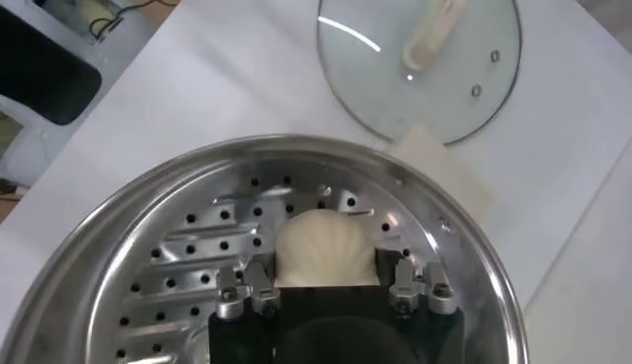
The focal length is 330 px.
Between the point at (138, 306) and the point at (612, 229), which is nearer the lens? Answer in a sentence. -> Of the point at (138, 306) and the point at (612, 229), the one nearer the lens is the point at (138, 306).
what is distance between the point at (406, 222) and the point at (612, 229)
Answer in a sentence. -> Measured in 3D, the distance from the point at (406, 222) to the point at (612, 229) is 0.362 metres.
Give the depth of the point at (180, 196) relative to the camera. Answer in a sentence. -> In camera coordinates, the point at (180, 196) has a depth of 0.231 metres.
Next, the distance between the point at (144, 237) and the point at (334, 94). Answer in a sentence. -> distance from the point at (144, 237) to the point at (334, 94) is roughly 0.263 metres
